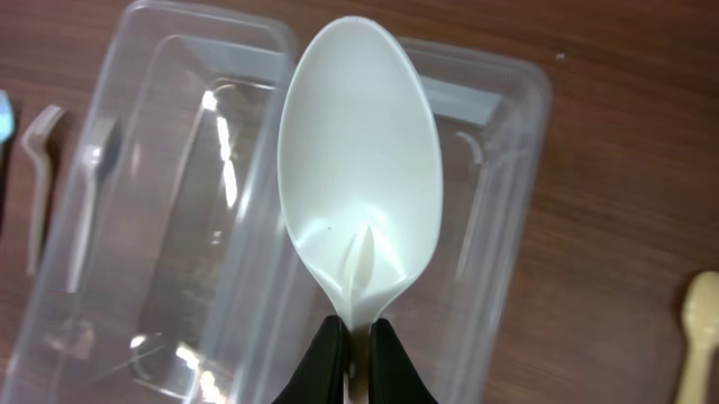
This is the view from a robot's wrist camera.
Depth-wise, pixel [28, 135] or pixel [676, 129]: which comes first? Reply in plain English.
The closer one is pixel [676, 129].
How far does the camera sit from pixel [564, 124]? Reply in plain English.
29.4cm, roughly.
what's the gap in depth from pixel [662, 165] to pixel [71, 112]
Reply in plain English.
8.5cm farther.
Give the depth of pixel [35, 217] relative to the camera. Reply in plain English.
36.0cm from the camera.
